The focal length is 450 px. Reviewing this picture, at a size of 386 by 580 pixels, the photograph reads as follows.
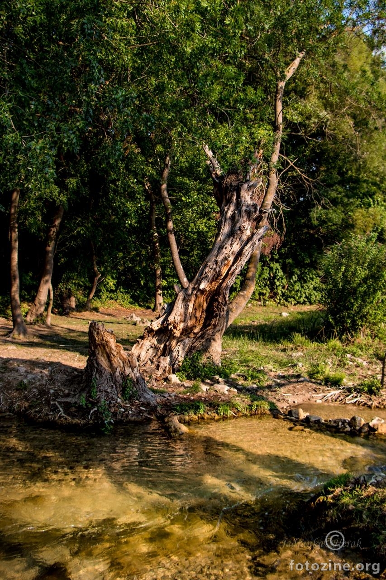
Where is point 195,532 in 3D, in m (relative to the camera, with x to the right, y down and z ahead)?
(0.02, 2.02, 3.78)

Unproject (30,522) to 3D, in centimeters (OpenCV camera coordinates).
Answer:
(-138, 198, 385)

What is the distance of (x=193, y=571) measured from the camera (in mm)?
3225

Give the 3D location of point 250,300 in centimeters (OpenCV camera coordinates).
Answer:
(267, 50, 2114)

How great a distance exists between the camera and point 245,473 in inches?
197

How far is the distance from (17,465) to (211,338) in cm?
469

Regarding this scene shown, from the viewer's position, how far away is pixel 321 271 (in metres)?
16.1

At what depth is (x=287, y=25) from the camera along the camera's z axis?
12711mm

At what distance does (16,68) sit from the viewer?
22.1ft

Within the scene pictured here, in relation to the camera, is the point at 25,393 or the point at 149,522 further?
the point at 25,393

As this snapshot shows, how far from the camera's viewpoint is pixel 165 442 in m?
5.87

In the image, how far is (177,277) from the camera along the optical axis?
20297 millimetres

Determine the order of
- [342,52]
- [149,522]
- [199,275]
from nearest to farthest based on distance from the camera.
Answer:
[149,522], [199,275], [342,52]

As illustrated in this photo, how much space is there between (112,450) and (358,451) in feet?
10.1

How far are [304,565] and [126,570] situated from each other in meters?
1.27

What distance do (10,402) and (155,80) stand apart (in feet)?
25.4

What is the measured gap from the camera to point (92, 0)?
7012 millimetres

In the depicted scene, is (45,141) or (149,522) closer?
(149,522)

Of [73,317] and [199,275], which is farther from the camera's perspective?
[73,317]

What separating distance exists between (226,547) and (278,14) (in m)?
13.6

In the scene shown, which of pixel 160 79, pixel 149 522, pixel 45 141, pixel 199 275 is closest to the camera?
pixel 149 522

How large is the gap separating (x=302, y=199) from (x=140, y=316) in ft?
31.2

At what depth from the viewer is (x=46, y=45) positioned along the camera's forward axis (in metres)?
8.03
